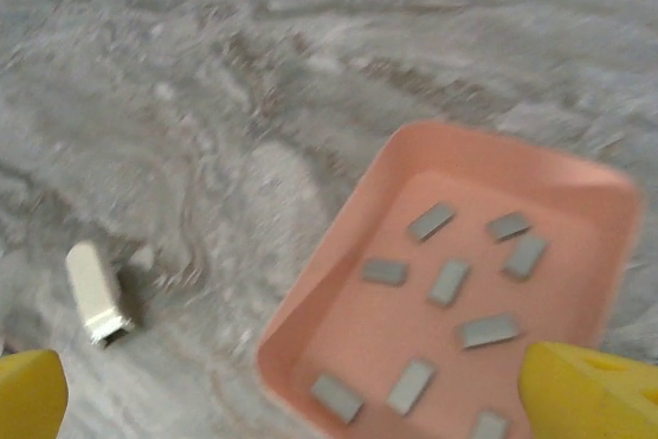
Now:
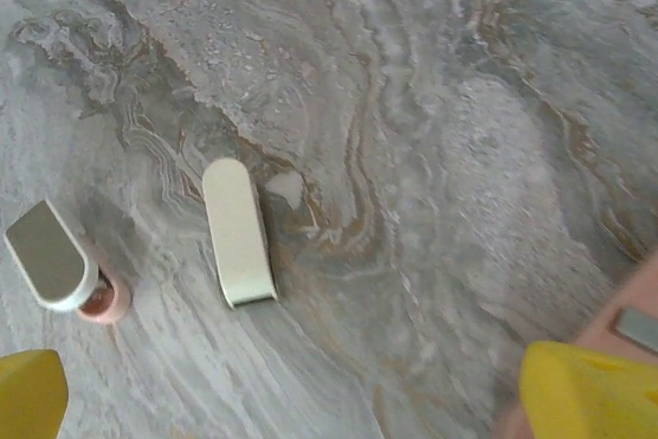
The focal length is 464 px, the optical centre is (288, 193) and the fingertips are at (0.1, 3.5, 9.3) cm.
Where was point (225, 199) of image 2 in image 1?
[81, 268]
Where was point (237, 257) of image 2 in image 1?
[93, 307]
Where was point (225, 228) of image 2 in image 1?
[83, 289]
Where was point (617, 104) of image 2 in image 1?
[353, 133]
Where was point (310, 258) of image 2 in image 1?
[161, 299]
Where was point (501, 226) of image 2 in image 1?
[286, 235]
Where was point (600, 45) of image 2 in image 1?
[338, 100]
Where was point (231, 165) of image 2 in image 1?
[85, 244]
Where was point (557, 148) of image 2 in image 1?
[318, 172]
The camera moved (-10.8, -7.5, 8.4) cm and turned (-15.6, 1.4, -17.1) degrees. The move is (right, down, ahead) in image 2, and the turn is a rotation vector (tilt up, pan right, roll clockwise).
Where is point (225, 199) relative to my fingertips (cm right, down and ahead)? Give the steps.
Same point in image 1: (81, 268)
Lens distortion: small
With the camera's turn undone = (81, 268) rotated by (15.6, -1.4, 17.1) degrees = (71, 75)
Shift in x = 71 - 225 = -154 px
Pixels from centre = 71 - 288 = -217 px
Depth = (focal length * move right - pixels from centre * move ahead) / shift = (464 * (-10.8) - (-217) * 8.4) / (-154) = (-5011.2 - (-1822.8)) / (-154) = -3188.4 / (-154) = 20.7 cm
Right of the camera = (x - centre x) * depth / focal length = (225 - 288) * 20.7 / 464 = -2.8 cm
Down from the camera = (y - centre y) * depth / focal length = (199 - 193) * 20.7 / 464 = 0.3 cm
From the fingertips = (right, down, depth) - fingertips = (-2.8, 0.3, 20.7) - (0.1, 3.5, 9.3) = (-2.9, -3.2, 11.4) cm
Between the fingers? no
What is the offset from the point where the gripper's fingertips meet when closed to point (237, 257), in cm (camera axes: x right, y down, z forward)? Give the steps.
Same point in image 1: (93, 307)
Lens distortion: small
With the camera's turn undone = (93, 307) rotated by (15.6, -1.4, 17.1) degrees = (76, 117)
Shift in x = 76 - 237 = -161 px
Pixels from centre = 76 - 288 = -212 px
Depth = (focal length * move right - pixels from centre * move ahead) / shift = (464 * (-10.8) - (-212) * 8.4) / (-161) = (-5011.2 - (-1780.8)) / (-161) = -3230.4 / (-161) = 20.1 cm
Right of the camera = (x - centre x) * depth / focal length = (237 - 288) * 20.1 / 464 = -2.2 cm
Down from the camera = (y - centre y) * depth / focal length = (257 - 193) * 20.1 / 464 = 2.8 cm
From the fingertips = (right, down, depth) - fingertips = (-2.2, 2.8, 20.1) - (0.1, 3.5, 9.3) = (-2.3, -0.7, 10.8) cm
Between the fingers? no
